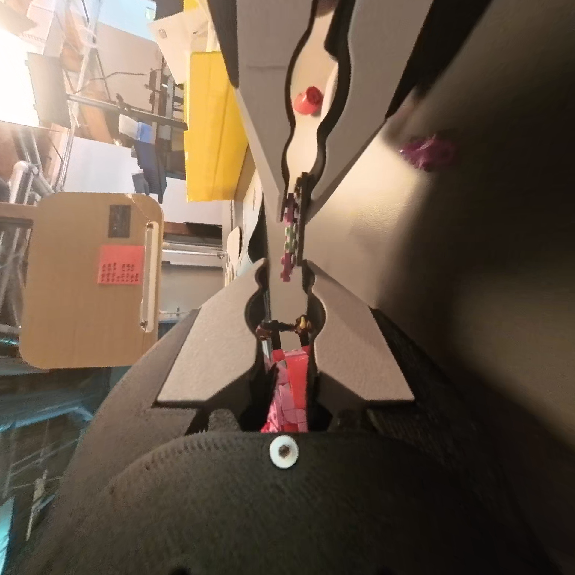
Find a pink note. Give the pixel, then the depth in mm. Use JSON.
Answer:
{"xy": [121, 264], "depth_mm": 473}

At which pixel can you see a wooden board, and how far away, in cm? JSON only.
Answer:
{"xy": [90, 280], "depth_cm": 46.3}

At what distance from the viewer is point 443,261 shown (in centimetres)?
9.8

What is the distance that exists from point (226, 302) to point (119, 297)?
472 mm

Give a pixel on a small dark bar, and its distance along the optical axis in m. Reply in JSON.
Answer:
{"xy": [283, 326], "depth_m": 0.188}

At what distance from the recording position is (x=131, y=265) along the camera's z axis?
47.5cm

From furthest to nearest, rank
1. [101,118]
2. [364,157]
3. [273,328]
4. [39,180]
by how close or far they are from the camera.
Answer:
[101,118]
[39,180]
[273,328]
[364,157]

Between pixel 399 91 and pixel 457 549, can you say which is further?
pixel 399 91

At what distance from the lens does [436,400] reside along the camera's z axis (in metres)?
0.06

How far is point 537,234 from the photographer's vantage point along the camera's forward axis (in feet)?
0.24

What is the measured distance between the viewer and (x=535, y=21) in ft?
0.24

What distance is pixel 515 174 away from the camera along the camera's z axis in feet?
0.25

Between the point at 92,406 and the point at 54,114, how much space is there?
559.6cm

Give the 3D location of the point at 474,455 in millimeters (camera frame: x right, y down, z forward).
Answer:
(41, 37, 53)

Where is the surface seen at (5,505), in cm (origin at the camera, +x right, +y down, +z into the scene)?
(-341.2, 263.0, 291.6)

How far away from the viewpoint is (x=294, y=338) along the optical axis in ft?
0.75

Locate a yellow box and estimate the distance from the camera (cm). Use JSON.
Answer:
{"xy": [211, 124], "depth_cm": 38.6}

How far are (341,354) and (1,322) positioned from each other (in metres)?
4.17

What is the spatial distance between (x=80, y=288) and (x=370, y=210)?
0.55 m

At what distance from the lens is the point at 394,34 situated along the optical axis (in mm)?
84

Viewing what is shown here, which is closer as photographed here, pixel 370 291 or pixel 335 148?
pixel 335 148
